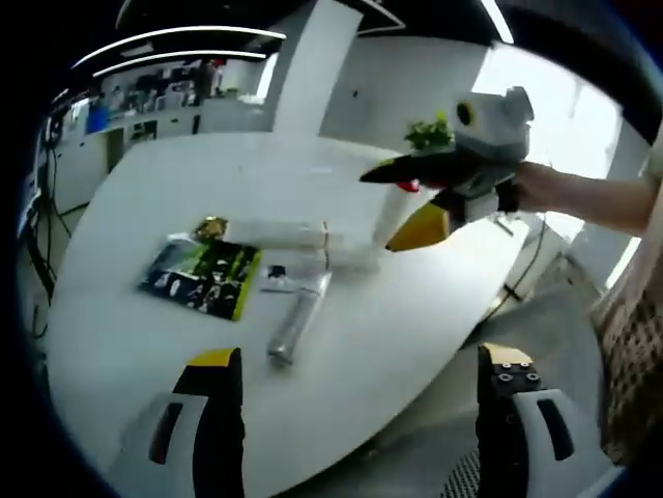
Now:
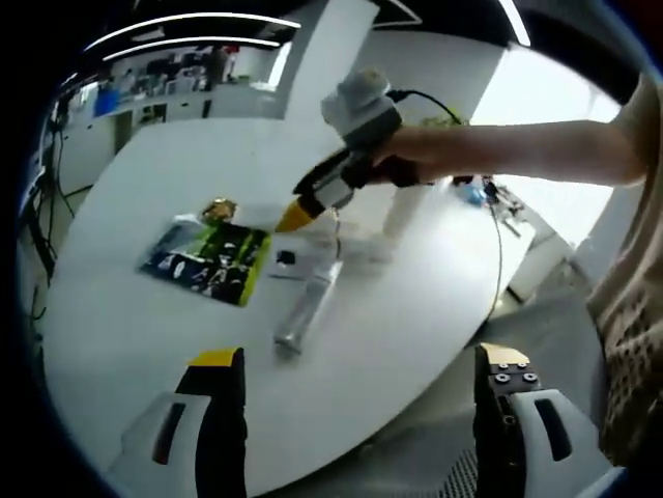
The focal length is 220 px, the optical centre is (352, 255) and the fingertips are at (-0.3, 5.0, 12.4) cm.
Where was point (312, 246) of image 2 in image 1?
[301, 259]
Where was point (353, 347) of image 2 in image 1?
[345, 355]
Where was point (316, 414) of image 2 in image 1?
[311, 421]
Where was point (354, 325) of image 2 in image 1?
[347, 333]
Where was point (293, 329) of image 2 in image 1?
[285, 341]
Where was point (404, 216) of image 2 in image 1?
[391, 223]
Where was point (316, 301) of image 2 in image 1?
[307, 313]
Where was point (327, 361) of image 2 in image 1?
[321, 371]
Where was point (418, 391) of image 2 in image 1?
[415, 392]
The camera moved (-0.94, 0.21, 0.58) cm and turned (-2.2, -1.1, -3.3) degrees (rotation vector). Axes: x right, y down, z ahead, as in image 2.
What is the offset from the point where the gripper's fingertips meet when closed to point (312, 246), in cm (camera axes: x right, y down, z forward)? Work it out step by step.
In image 1: (301, 259)
Lens distortion: small
Corrected for the turn = (301, 259) rotated by (2.2, 1.1, 3.3) degrees = (306, 248)
Parallax in x = 306 − 312 = -6 px, too small to triangulate
Depth ≈ 29.5 cm
Right of the camera = (x − centre x) × depth ÷ focal length = (312 − 352) × 29.5 ÷ 220 = -5.4 cm
Down from the camera = (y − centre y) × depth ÷ focal length = (246 − 255) × 29.5 ÷ 220 = -1.2 cm
Offset = (right, down, depth) − fingertips = (-5.4, -1.2, 29.5) − (-0.3, 5.0, 12.4) = (-5.1, -6.2, 17.1) cm
Between the fingers? no
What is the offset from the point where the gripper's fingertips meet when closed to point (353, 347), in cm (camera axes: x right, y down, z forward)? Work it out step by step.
In image 1: (345, 355)
Lens distortion: small
Corrected for the turn = (345, 355) rotated by (2.2, 1.1, 3.3) degrees = (344, 344)
Parallax in x = 344 − 353 = -9 px, too small to triangulate
Depth ≈ 20.6 cm
Right of the camera ≈ 0.2 cm
Down from the camera ≈ 9.1 cm
Offset = (right, down, depth) − fingertips = (0.2, 9.1, 20.6) − (-0.3, 5.0, 12.4) = (0.5, 4.1, 8.2) cm
Between the fingers? no
